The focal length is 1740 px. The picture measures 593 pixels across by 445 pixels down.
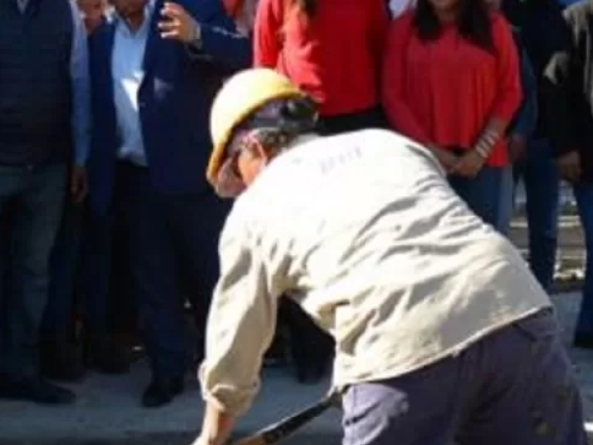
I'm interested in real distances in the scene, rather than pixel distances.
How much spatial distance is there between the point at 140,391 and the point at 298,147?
3.17 m

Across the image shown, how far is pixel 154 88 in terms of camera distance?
6806mm

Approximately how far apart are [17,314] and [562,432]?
3.33 meters

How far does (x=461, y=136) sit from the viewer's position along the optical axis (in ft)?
23.2

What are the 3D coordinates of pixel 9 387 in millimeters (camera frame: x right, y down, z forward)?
(-1154, 666, 7061)

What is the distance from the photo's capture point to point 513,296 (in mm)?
4048

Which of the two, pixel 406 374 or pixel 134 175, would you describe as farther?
pixel 134 175

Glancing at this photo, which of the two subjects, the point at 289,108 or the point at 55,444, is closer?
the point at 289,108

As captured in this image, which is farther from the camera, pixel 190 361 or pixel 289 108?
pixel 190 361

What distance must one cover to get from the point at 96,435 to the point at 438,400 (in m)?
2.79

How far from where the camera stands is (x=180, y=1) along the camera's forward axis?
269 inches

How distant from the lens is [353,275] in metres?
4.02

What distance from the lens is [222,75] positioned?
6809mm

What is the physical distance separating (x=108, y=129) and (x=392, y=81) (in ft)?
3.76

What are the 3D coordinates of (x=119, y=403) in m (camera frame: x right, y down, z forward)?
(-0.71, 0.73, 7.04)

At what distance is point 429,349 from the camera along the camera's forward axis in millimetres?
3980

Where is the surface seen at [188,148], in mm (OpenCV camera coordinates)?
(-418, -283, 6804)

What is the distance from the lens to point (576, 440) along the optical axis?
13.6 ft

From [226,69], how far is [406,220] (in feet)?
9.29

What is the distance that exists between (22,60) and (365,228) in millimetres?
2990

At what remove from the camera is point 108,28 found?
23.1ft
